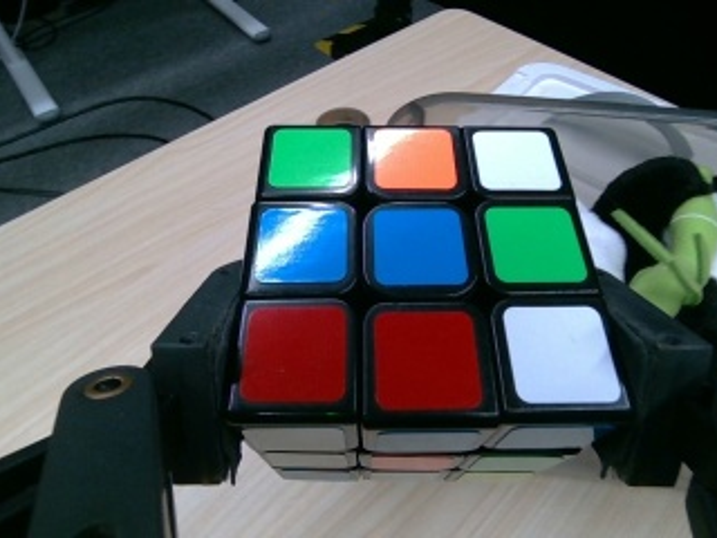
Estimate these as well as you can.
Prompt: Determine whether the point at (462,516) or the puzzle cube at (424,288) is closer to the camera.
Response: the puzzle cube at (424,288)

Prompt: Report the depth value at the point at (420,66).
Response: 50.0 cm

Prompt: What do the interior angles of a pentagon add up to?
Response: 540 degrees

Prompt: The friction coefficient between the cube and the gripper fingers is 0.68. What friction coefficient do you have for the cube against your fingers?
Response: The friction coefficient is 0.68.

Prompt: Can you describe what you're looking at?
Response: I see a puzzle cube with coloured stickers held between two black gripper fingers above a light wooden table, with a clear container and a black and green item behind it.

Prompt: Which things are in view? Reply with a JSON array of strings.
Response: ["puzzle cube", "black gripper fingers", "wooden table", "clear container", "black and green soft-looking item", "cables on the floor", "white metal legs"]

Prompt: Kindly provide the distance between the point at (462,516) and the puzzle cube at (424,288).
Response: 21.3 cm

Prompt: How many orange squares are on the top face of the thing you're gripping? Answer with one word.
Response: One

